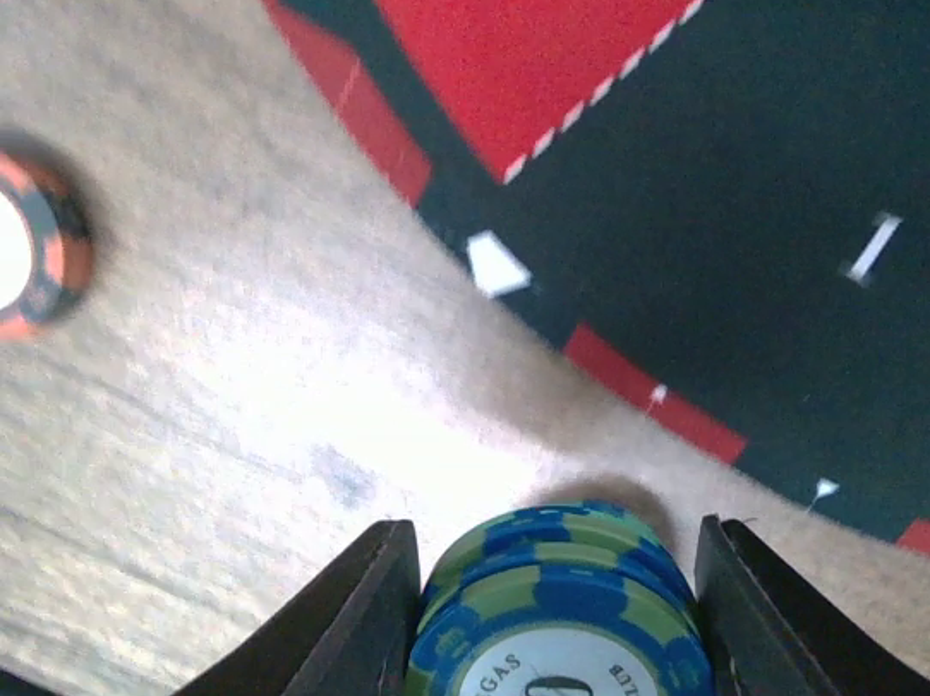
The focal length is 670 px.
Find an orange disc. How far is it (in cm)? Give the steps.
Location: (43, 225)
Endpoints: (46, 168), (46, 324)
Span in pixels = 324 − 168 = 156 px
Real span ≈ 3.2 cm
Distance from the camera = focal length × real span ÷ span in pixels = 670 × 3.2 ÷ 156 = 13.7 cm
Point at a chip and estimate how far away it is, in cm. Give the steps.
Location: (543, 645)
Endpoints: (414, 647), (702, 647)
Span in pixels = 702 − 414 = 288 px
Real span ≈ 3.4 cm
Distance from the camera = focal length × real span ÷ span in pixels = 670 × 3.4 ÷ 288 = 7.9 cm
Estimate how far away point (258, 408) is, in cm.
14.9
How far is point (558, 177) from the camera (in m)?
0.134
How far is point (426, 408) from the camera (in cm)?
14.7
